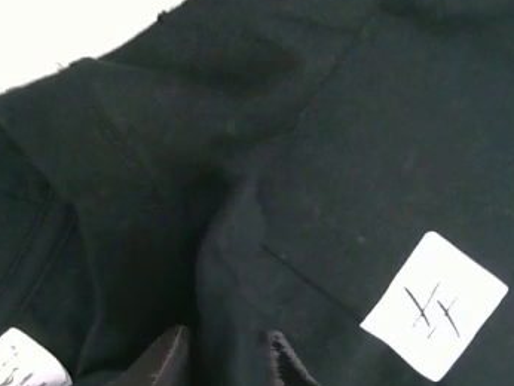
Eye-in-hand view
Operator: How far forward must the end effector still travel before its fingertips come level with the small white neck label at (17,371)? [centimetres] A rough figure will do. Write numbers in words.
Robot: Two centimetres
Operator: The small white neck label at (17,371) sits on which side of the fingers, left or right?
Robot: Left
